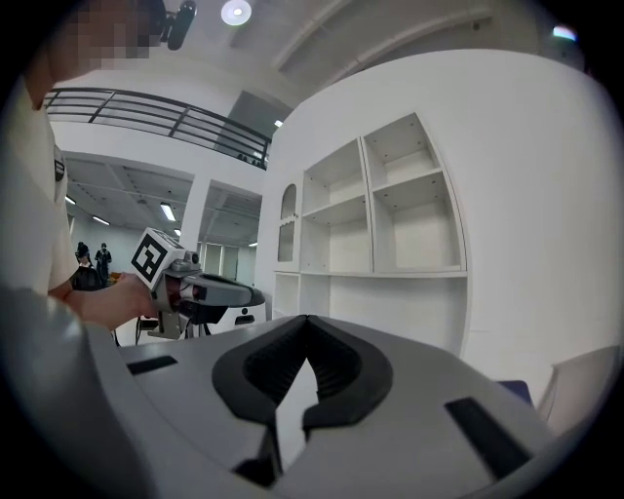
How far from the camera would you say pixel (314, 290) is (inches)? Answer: 33 inches
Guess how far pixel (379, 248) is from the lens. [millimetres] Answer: 507 millimetres
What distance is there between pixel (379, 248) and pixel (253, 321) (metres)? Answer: 1.16 metres
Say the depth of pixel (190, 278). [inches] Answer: 7 inches
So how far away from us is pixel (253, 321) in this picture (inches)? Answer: 45 inches
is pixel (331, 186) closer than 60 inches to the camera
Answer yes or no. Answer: yes
